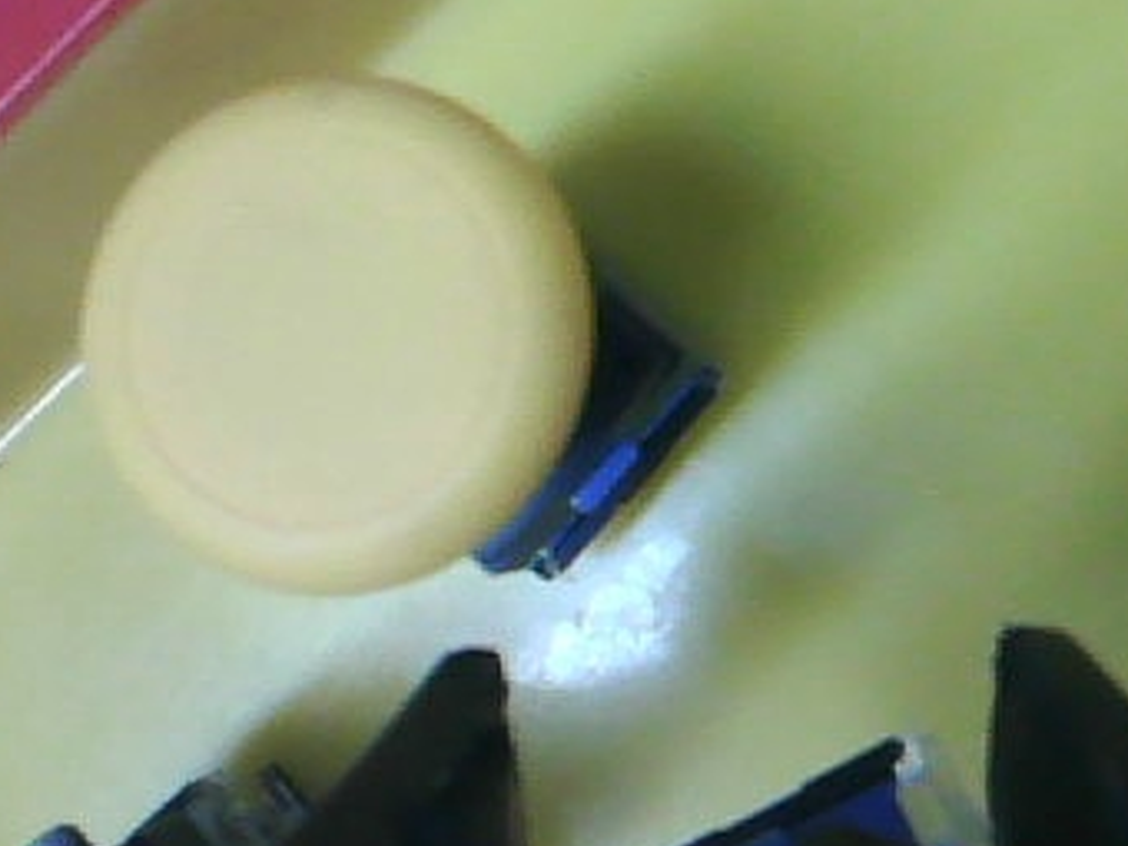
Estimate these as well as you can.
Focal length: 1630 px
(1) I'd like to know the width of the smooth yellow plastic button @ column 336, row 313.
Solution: around 38 mm
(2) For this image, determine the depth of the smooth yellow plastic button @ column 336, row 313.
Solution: around 121 mm
